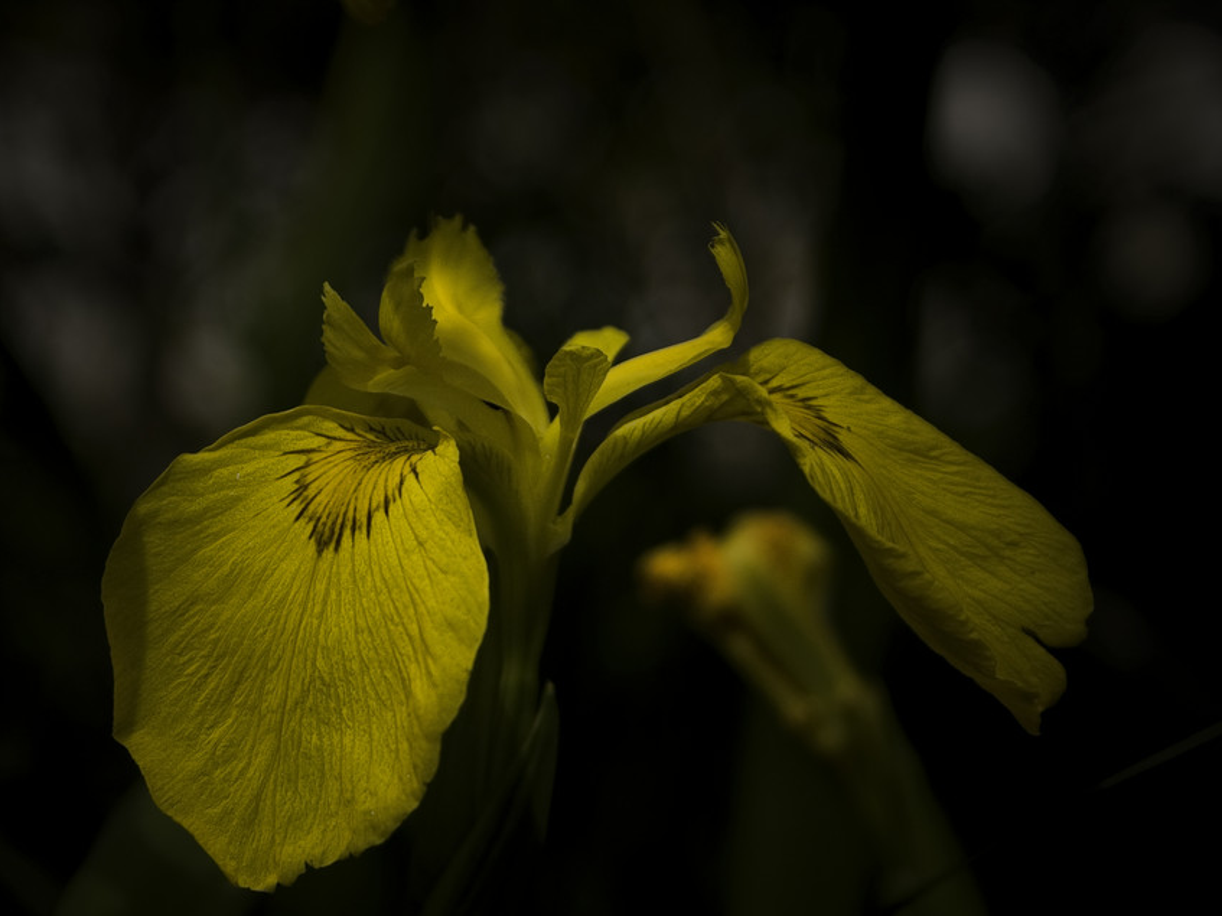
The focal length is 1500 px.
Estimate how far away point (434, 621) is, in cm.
13.0
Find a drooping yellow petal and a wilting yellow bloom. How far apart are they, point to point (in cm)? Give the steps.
Drooping yellow petal: pixel (899, 512), depth ≈ 15.3 cm
Wilting yellow bloom: pixel (449, 465), depth ≈ 14.0 cm
Gap across the image ≈ 4.6 cm
Depth gap = 15.3 - 14.0 = 1.3 cm
Straight-line distance = √(gap across the image² + depth gap²) = √(4.6² + 1.3²) = 4.8 cm
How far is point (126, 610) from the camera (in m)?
0.132
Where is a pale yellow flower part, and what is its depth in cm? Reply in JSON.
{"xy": [293, 632], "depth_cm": 13.5}
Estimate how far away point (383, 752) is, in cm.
12.7
